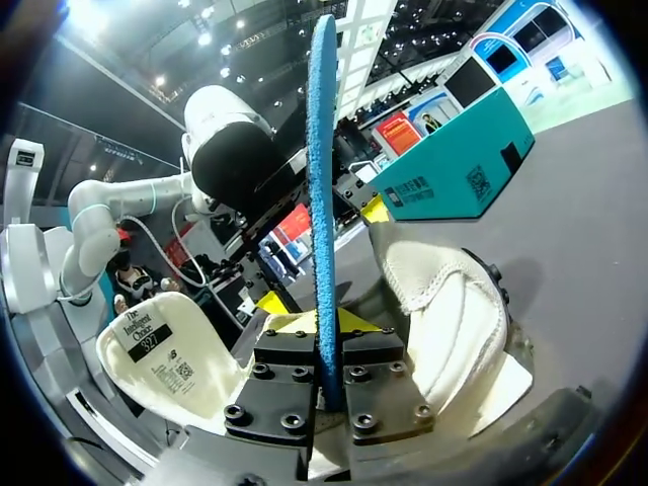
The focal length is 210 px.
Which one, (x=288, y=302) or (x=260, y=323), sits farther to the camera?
(x=260, y=323)

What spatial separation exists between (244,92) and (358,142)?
13.346 feet

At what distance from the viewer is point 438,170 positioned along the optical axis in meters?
0.284

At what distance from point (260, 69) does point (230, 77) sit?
0.813 meters

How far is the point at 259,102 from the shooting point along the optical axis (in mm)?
5118

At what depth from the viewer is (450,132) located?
24.9 cm

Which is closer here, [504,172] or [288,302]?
[288,302]

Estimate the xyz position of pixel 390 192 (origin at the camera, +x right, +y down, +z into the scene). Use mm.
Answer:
(154, -101, 517)

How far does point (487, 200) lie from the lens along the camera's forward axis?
259 mm

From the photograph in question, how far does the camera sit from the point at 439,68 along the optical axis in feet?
19.163

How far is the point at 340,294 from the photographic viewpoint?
16.07 inches

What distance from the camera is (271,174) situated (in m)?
0.174

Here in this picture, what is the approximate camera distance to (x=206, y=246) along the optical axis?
459.9 centimetres

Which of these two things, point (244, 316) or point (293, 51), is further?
point (293, 51)

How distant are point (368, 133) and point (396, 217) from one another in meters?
7.311

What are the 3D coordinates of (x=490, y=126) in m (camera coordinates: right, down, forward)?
(0.276, -0.183, 0.255)

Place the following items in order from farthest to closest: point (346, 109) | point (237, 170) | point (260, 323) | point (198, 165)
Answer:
point (346, 109) → point (260, 323) → point (237, 170) → point (198, 165)

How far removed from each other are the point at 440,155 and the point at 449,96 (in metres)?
7.986

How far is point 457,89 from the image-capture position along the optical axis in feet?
15.475

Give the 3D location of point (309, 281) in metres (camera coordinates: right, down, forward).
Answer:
(-0.064, 0.160, 0.694)

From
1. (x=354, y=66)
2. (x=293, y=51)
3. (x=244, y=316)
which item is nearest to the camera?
(x=244, y=316)

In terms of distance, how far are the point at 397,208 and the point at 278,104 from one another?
654.1 centimetres

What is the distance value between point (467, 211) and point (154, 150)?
6296 millimetres
